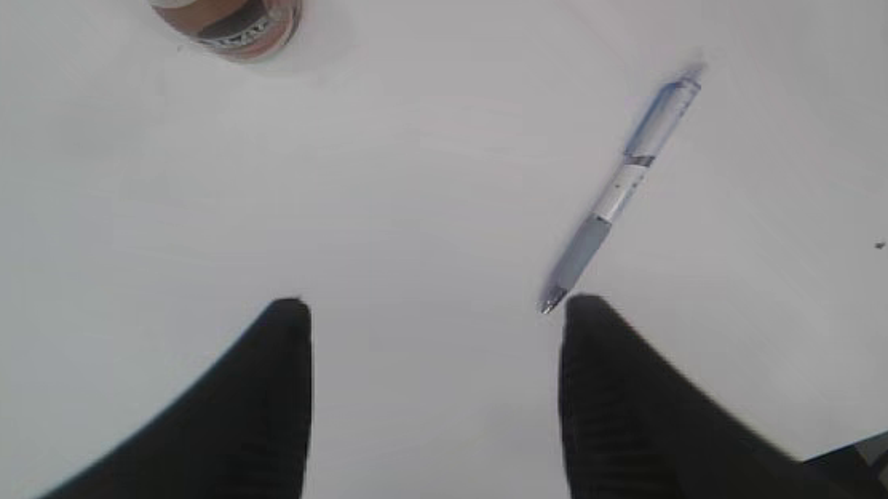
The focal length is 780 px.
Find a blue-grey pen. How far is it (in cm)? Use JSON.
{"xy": [677, 93], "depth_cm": 39.6}
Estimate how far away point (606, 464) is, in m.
0.096
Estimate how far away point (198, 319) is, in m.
0.404
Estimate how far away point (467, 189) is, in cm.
40.4
